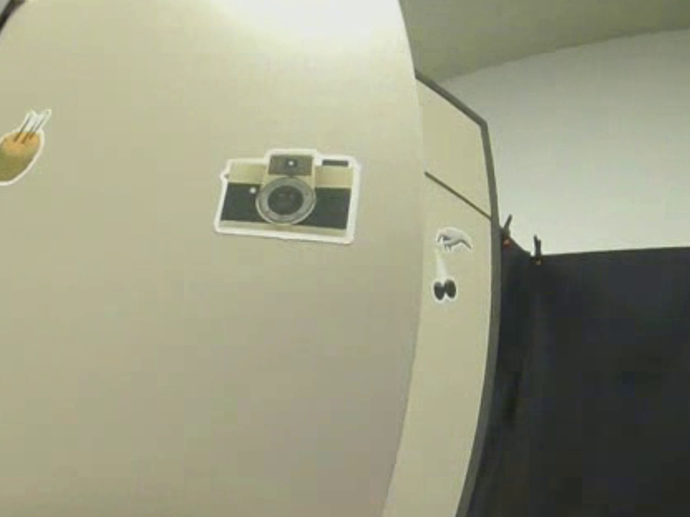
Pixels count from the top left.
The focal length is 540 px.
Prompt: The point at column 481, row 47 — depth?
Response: around 2070 mm

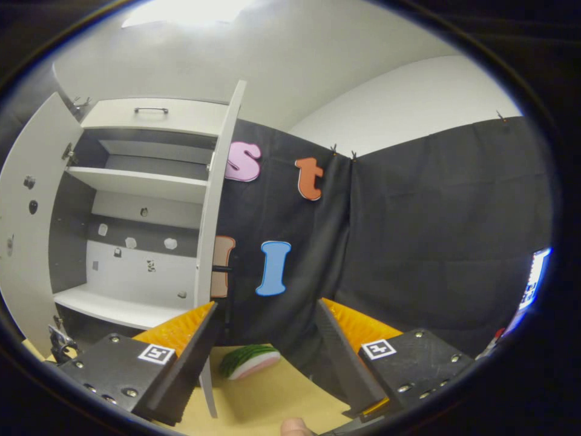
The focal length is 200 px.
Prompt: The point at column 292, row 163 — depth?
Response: around 974 mm

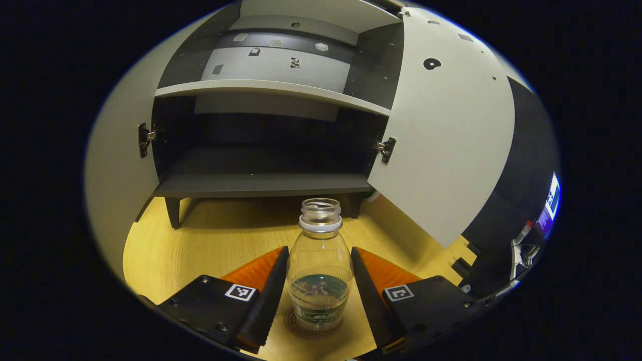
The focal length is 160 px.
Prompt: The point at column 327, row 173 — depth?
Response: around 345 mm

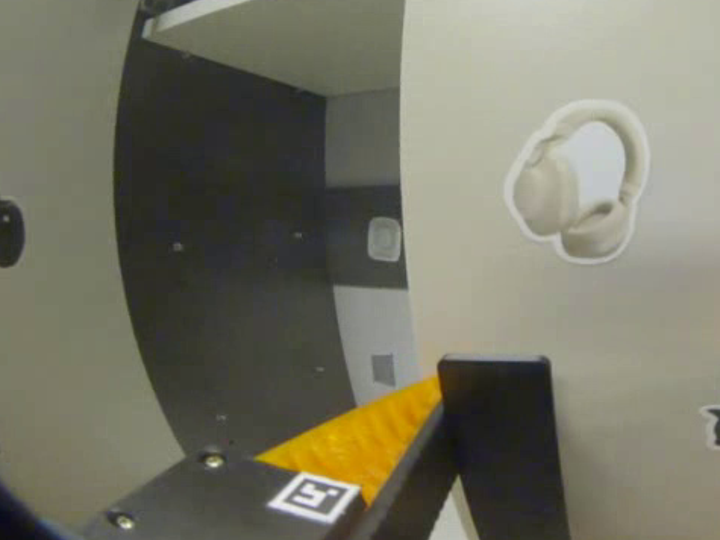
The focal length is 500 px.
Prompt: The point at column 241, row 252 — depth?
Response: around 435 mm

